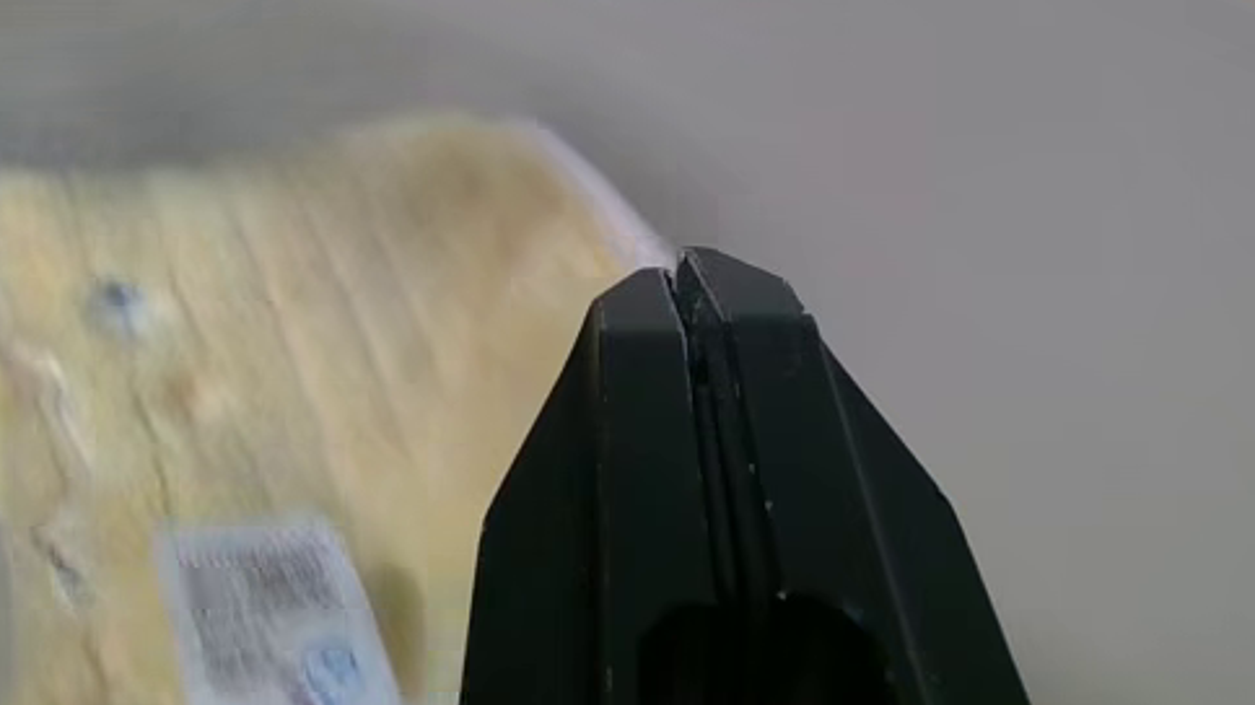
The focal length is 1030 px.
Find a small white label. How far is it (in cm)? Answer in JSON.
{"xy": [286, 664], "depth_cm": 14.2}
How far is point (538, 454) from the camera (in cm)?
7.0
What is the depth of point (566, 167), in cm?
22.9
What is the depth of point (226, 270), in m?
0.21
